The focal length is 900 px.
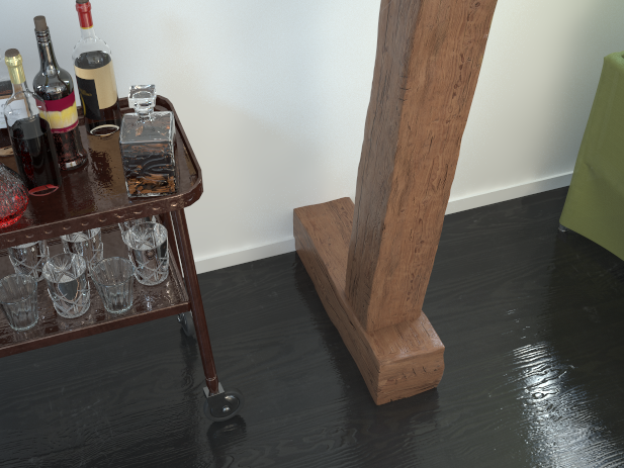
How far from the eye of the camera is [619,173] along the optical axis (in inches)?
96.0

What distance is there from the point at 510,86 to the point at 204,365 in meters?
1.21

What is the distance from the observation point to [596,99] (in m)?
2.45

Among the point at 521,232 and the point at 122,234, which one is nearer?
the point at 122,234

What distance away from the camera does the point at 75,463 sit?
2122 mm

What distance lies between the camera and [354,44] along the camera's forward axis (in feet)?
7.60

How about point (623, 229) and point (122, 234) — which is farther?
point (623, 229)

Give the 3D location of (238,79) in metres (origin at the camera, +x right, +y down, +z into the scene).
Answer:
(-0.19, -0.39, 2.26)

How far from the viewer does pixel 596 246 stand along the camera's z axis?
8.88 feet

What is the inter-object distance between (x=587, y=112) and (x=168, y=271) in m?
1.45

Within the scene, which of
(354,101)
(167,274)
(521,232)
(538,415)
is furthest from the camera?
(521,232)

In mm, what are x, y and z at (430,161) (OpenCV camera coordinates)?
(239, -149, 1832)

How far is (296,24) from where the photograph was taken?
7.28 feet

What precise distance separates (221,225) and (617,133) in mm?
1096

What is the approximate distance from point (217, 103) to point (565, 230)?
1.15 meters

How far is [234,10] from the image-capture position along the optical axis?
2.13m

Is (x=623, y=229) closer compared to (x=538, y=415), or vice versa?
(x=538, y=415)

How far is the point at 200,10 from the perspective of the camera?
210 cm

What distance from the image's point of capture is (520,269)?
8.63 feet

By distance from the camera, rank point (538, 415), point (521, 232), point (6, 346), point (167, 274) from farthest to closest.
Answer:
1. point (521, 232)
2. point (538, 415)
3. point (167, 274)
4. point (6, 346)

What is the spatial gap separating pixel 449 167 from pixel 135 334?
104cm

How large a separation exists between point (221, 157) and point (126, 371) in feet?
2.02

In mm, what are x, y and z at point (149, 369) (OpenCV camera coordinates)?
(-425, 353, 2340)
